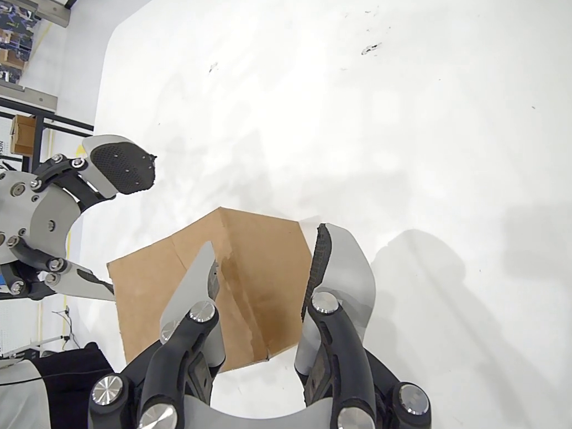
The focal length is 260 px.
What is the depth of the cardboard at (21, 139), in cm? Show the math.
Real span ≈ 15.5 cm
Edges: (20, 154), (24, 116)
Apparent span = √((24 - 20)² + (154 - 116)²) = 38 px
Distance = focal length × real span / apparent span = 260 × 15.5 / 38 = 106.1 cm
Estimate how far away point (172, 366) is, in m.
0.069
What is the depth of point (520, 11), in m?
0.111
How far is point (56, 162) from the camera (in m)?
0.183
